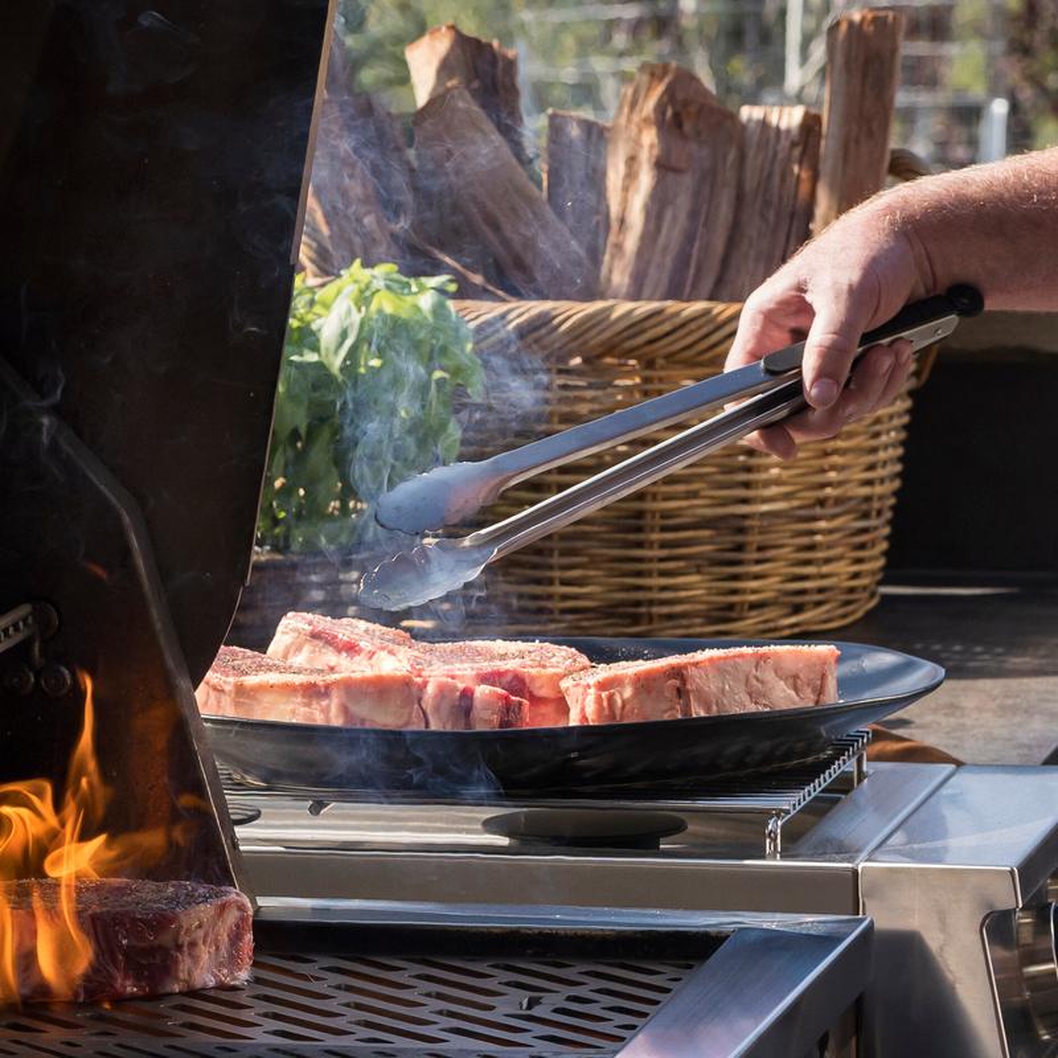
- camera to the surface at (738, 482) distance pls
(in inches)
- Approx. 78.8 in
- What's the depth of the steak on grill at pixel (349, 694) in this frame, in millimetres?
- Approx. 1403 mm
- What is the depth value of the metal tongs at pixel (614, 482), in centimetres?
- Approx. 143.3 cm
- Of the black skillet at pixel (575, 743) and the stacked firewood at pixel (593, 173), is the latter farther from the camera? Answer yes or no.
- Yes
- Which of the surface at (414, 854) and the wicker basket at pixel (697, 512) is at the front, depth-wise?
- The surface at (414, 854)
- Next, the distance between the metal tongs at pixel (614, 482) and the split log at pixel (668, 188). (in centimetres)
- Approx. 80.0 cm
